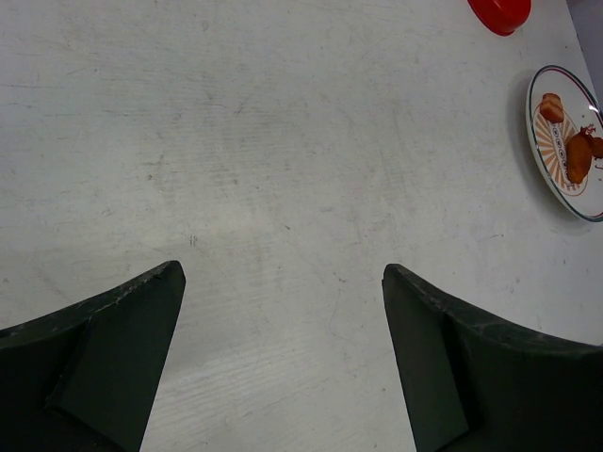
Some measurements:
Q: I'm trying to figure out how much farther back the surface at (x=29, y=149) is than the surface at (x=150, y=361). Any idea? Reply in plain English.
A: Approximately 75 mm.
Q: If I'm looking through this camera, how far away is the surface at (x=225, y=171)? Reply in plain English.
A: Its depth is about 244 mm.
Q: The surface at (x=595, y=190) — depth? Reply in plain English.
A: It's about 475 mm away.
Q: Give an estimate of the distance between the surface at (x=29, y=149) and the surface at (x=595, y=190). Reply in plain English.
A: Just about 601 mm.
Q: The surface at (x=269, y=54) and the surface at (x=561, y=104): distance? Reply in plain English.
A: About 409 mm.
Q: What's the camera depth reading for the surface at (x=389, y=138)? Reply in plain English.
A: The depth is 324 mm.
Q: Of the surface at (x=561, y=104) and the surface at (x=269, y=54), which sits deeper in the scene? Reply in plain English.
A: Farther: the surface at (x=561, y=104)
